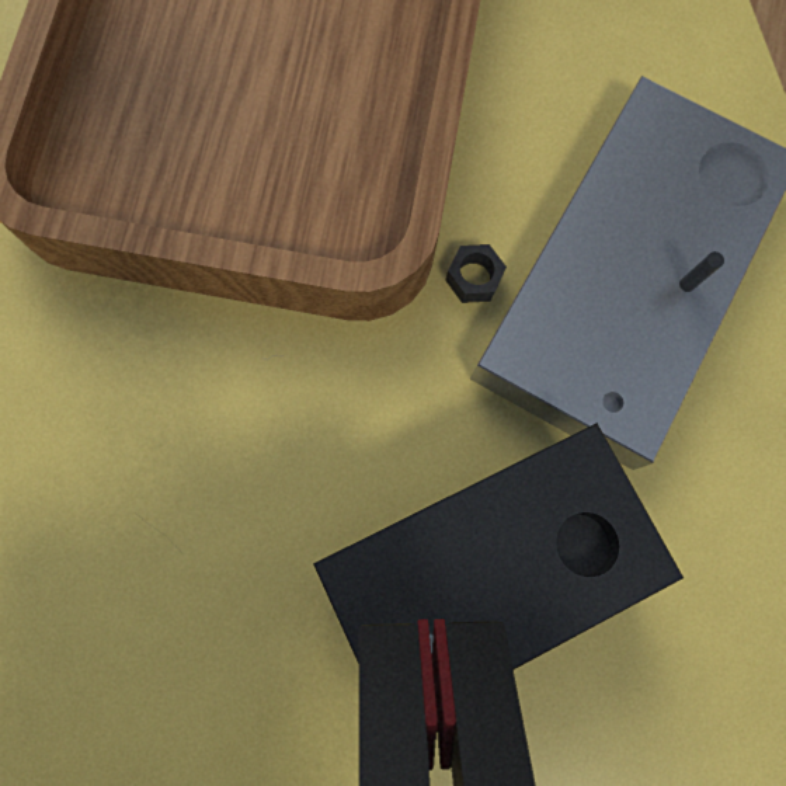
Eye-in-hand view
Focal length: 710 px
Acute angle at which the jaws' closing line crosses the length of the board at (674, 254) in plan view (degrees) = 59
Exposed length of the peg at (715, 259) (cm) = 2
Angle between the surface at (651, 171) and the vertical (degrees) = 90
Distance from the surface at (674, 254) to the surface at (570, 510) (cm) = 9
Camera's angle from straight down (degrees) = 13
